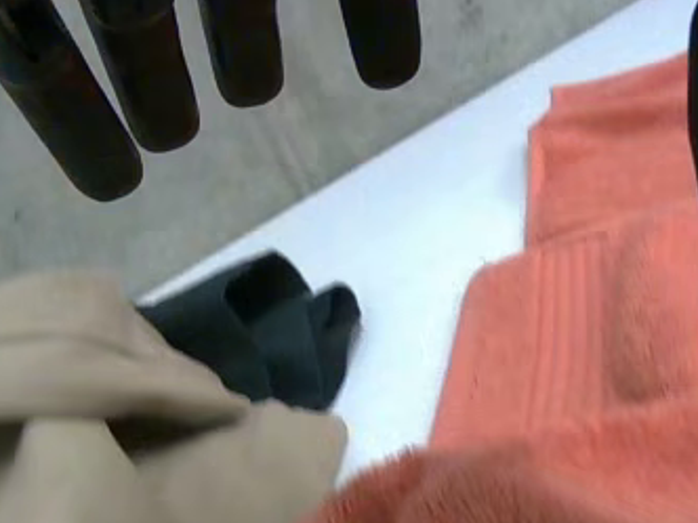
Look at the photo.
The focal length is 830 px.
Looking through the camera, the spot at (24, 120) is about 60.0 centimetres away.
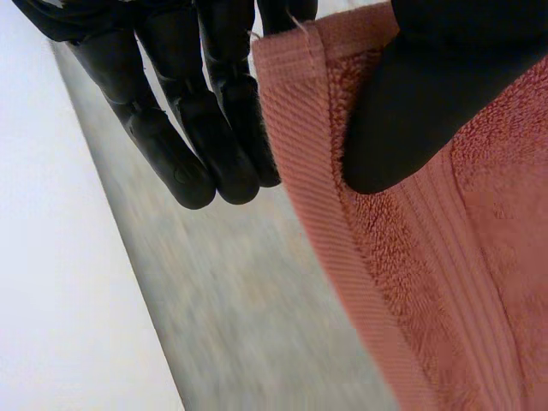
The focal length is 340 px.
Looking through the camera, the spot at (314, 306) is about 49.8 centimetres away.
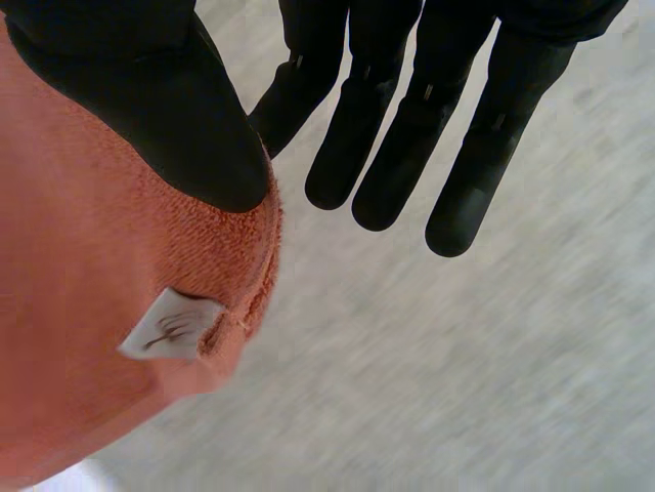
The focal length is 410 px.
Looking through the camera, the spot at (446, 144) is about 52.1 centimetres away.
